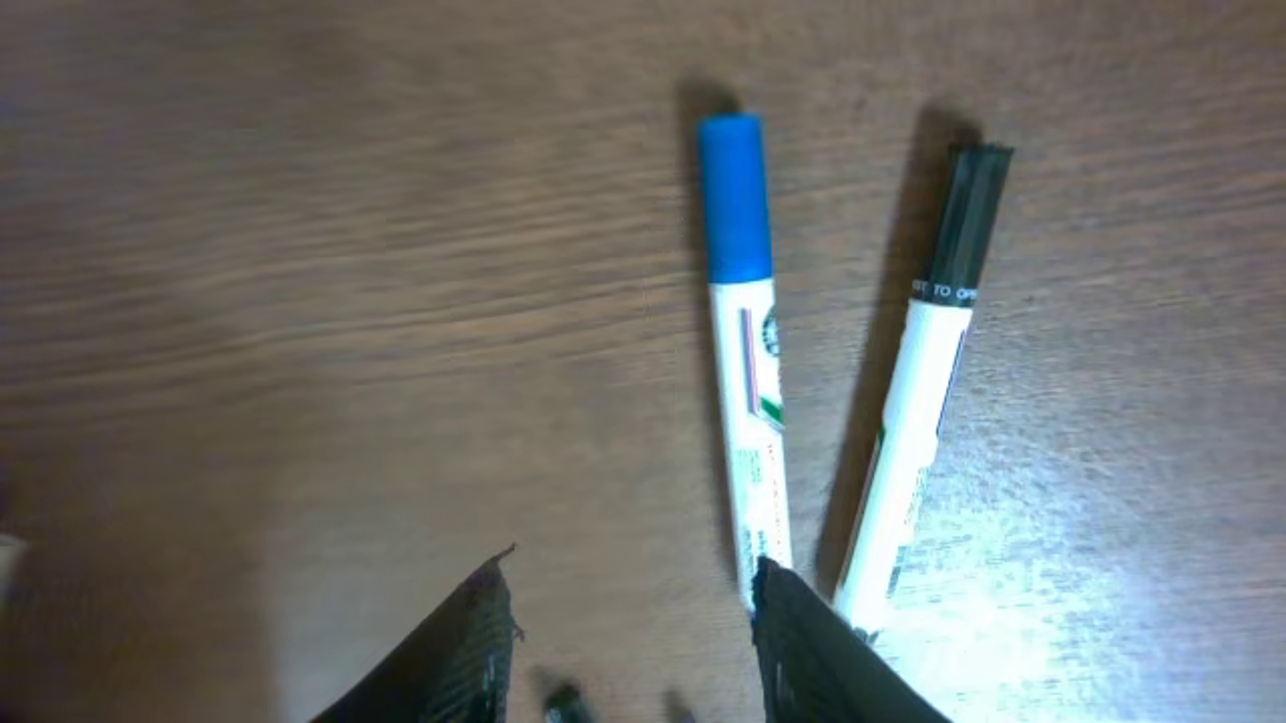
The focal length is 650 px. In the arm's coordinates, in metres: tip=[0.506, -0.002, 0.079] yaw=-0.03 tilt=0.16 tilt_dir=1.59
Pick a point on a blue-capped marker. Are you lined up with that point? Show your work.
Blue-capped marker: at (730, 139)
Spot straight below the gripper: (641, 397)
Error right in the picture ≈ 0.020 m
Error up in the picture ≈ 0.068 m
Picture right, in the arm's axes = (cos(yaw), sin(yaw)) = (cos(-0.03), sin(-0.03)) = (1.000, -0.030)
Picture up, in the arm's axes = (-sin(yaw), cos(yaw)) = (0.030, 1.000)
Move = error right * picture right + error up * picture up = 0.020 * (1.000, -0.030) + 0.068 * (0.030, 1.000) = (0.022, 0.067) m
New position = tip + move = (0.506, -0.002) + (0.022, 0.067) = (0.528, 0.065) m
Distance to move = sqrt(0.022^2 + 0.067^2) = 0.071 m
Lined up (within 0.02 m)? 0.071 >= 0.02, so no
